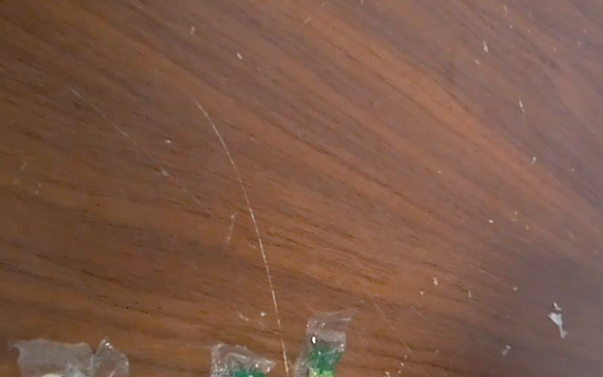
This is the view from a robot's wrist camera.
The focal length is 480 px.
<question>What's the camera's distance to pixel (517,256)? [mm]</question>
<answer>Approximately 207 mm.</answer>
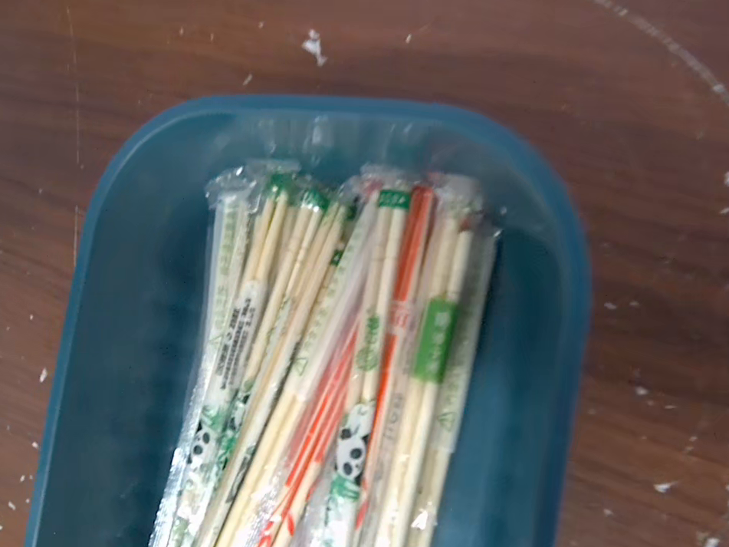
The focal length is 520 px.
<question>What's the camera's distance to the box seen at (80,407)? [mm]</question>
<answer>Approximately 181 mm.</answer>
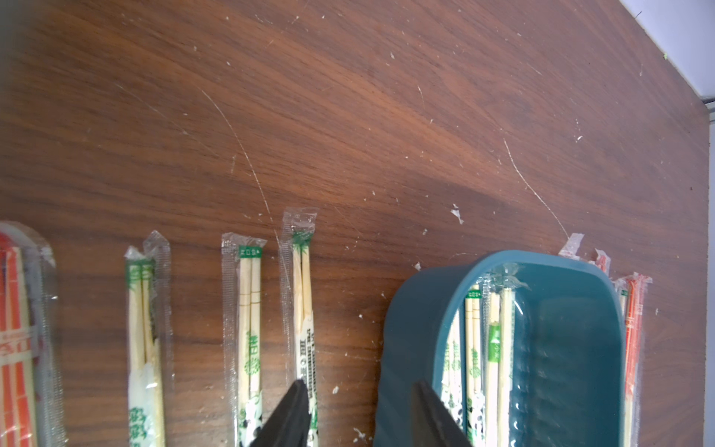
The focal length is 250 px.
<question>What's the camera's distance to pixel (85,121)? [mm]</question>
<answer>Approximately 109 mm.</answer>
